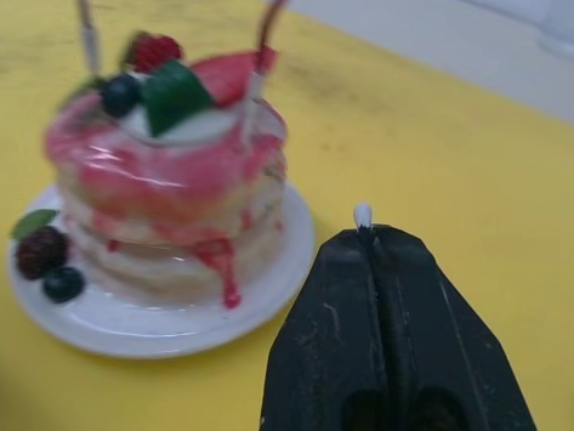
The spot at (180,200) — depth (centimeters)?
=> 15.2 cm
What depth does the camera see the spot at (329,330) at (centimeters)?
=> 6.6 cm
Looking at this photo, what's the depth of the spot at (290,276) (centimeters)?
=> 19.4 cm
